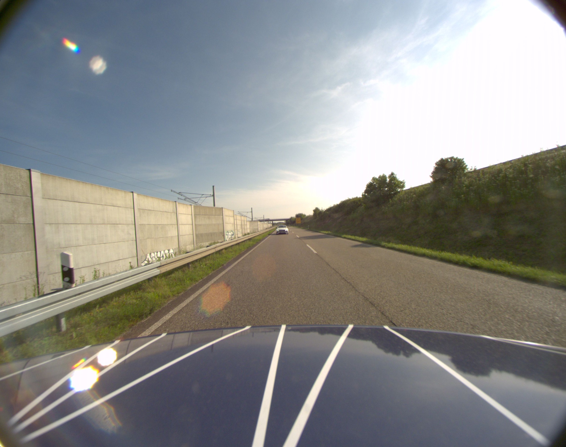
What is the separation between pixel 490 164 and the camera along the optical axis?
1418 centimetres

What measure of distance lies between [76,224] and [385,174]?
30631 mm

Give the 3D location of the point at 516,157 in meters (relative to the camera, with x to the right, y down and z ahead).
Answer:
(14.91, -4.37, 12.73)

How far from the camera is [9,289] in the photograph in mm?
6698

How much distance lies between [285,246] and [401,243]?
325 inches

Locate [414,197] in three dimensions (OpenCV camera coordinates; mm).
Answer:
(12498, -2683, 19035)

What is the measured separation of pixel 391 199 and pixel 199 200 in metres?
25.6

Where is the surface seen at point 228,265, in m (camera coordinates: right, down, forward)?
(-2.34, 1.69, 8.33)

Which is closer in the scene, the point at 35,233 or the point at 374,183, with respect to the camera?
the point at 35,233

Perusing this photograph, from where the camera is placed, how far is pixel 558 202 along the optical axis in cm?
822

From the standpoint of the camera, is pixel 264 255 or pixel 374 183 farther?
pixel 374 183

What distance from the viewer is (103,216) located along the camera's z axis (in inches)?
409

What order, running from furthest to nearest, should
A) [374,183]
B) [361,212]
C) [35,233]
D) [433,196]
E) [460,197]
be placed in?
[361,212]
[374,183]
[433,196]
[460,197]
[35,233]

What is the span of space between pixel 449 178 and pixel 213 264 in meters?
21.4

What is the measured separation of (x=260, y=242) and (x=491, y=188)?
16455 mm

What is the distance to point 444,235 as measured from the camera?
1146 cm

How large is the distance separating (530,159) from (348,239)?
11.8 metres

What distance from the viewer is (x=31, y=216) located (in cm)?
740

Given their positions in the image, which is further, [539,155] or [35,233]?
[539,155]

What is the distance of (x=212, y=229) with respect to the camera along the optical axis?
2316 cm

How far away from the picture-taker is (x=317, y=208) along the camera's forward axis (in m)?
74.8

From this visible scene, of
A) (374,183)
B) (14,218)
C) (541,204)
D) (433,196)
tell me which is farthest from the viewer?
(374,183)

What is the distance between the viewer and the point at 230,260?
9232mm
